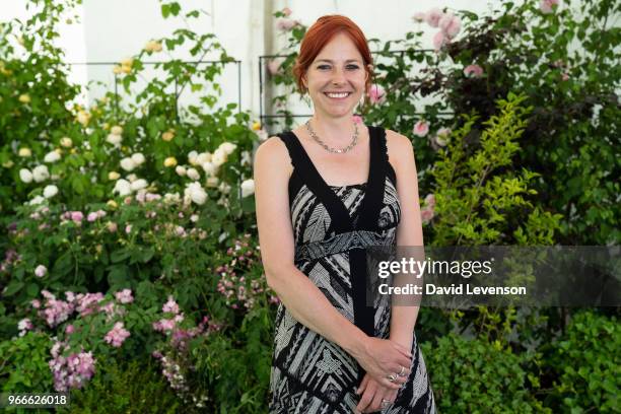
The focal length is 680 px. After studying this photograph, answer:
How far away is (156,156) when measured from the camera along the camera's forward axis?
3875 mm

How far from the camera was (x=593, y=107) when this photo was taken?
10.5 ft

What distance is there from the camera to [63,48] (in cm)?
465

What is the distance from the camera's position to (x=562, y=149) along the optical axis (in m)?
3.19

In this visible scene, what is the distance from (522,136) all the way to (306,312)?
6.81 feet

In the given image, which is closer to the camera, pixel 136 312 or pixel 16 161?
pixel 136 312

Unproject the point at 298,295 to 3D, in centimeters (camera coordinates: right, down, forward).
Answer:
(-3, 21, 160)

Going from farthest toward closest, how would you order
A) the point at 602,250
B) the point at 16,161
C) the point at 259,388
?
the point at 16,161, the point at 602,250, the point at 259,388

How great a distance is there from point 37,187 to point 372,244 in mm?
3142

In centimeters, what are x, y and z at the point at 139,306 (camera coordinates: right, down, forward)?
(-80, 47, 316)

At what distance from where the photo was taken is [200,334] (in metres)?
3.00

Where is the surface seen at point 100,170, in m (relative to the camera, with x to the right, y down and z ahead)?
(-1.25, -0.22, 4.05)

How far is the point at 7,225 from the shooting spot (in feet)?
12.4

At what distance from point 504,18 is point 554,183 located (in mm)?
851

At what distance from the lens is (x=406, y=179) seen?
177cm

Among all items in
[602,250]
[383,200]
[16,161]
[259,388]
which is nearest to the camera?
[383,200]

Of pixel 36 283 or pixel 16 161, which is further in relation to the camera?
pixel 16 161

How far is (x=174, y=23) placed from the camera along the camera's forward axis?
4.52 metres

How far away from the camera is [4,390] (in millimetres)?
2787

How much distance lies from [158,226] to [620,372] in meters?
2.13

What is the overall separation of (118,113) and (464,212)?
2.34 metres

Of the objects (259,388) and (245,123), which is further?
(245,123)

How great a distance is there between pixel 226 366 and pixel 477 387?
3.25ft
